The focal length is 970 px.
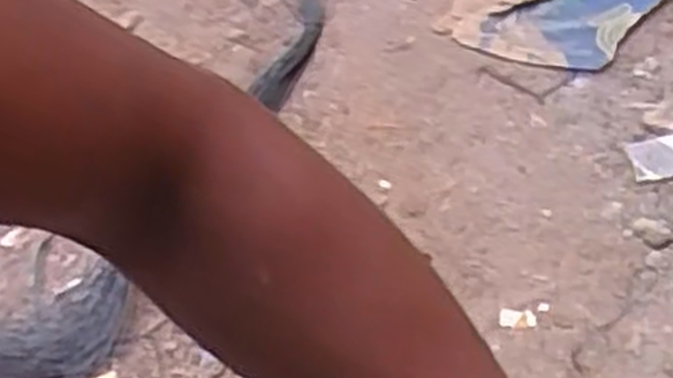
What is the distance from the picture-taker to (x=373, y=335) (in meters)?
0.340

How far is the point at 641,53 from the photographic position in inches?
30.41

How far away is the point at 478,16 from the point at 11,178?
0.596 m

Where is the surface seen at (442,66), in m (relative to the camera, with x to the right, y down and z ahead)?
(0.091, -0.105, 0.828)

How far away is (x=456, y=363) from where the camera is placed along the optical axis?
35.7 centimetres

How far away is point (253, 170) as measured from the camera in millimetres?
330

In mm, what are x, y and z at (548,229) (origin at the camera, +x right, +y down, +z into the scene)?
(153, 30, 689)

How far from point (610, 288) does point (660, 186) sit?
0.306 feet

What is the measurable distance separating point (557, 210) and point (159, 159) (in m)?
0.435

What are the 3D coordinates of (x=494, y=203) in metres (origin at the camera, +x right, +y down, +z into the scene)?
(0.118, 0.011, 0.720)

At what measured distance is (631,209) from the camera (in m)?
0.677

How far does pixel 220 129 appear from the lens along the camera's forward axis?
1.074 feet

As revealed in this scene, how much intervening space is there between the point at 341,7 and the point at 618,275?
1.333 feet

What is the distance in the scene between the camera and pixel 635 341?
0.613 metres

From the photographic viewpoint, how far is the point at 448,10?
2.851 feet

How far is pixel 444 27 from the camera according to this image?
0.855 metres
